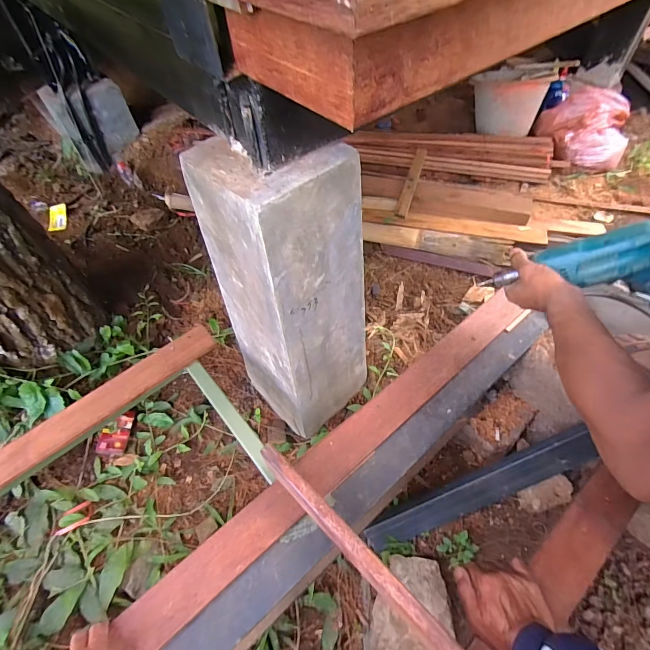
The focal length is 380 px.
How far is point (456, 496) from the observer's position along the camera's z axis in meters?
0.730

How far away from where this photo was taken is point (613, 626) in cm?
67.9

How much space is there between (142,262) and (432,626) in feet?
4.086

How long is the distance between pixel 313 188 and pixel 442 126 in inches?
54.16

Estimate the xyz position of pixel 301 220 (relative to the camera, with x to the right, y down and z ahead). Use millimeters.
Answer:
(-29, -127, 456)

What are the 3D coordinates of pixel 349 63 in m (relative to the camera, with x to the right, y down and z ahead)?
(0.015, -0.165, 0.237)

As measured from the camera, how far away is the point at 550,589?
0.482m

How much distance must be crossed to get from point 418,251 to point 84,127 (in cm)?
143.2

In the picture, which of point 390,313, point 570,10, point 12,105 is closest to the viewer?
point 570,10

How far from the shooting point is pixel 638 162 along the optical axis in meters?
1.323

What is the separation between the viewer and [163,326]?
110.5 cm

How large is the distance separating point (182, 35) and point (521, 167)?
49.55 inches

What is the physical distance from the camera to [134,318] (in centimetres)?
109.6

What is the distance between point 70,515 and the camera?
2.648 feet

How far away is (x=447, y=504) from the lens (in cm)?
73.7

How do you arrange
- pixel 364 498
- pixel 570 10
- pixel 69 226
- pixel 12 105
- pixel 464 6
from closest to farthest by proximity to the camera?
pixel 464 6 → pixel 570 10 → pixel 364 498 → pixel 69 226 → pixel 12 105

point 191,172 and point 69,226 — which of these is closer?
point 191,172

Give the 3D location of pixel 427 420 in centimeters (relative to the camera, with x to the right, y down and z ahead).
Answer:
(17.6, 16.4, 64.4)

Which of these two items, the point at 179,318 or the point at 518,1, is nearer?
the point at 518,1

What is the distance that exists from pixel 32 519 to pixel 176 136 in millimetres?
1578

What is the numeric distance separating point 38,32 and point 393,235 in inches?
55.91

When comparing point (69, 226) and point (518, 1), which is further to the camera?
point (69, 226)

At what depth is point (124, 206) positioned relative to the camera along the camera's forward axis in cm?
146.1
